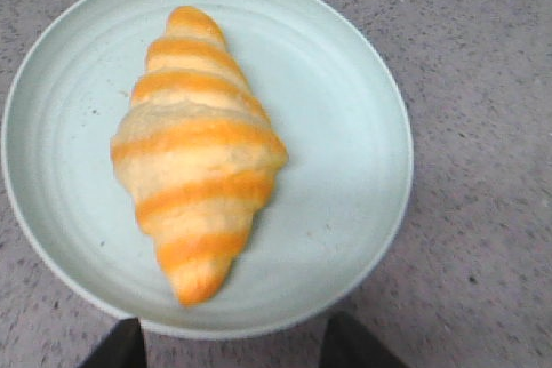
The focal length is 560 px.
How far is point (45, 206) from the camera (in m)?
0.27
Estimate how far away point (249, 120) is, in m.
0.26
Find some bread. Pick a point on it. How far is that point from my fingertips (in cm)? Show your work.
Where the fingertips would meet: at (241, 356), depth ≈ 11.7 cm
Bread: at (194, 153), depth ≈ 25.0 cm
Forward = object depth - fingertip depth = 25.0 - 11.7 = 13.3 cm
Right of the fingertips ≈ -2.0 cm
Down from the fingertips ≈ -5.4 cm
Total distance = sqrt(forward^2 + right^2 + down^2) = sqrt(13.3^2 + (-2.0)^2 + (-5.4)^2) = 14.5 cm
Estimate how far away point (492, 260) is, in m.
0.30
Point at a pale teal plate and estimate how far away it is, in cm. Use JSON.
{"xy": [348, 149], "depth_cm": 30.6}
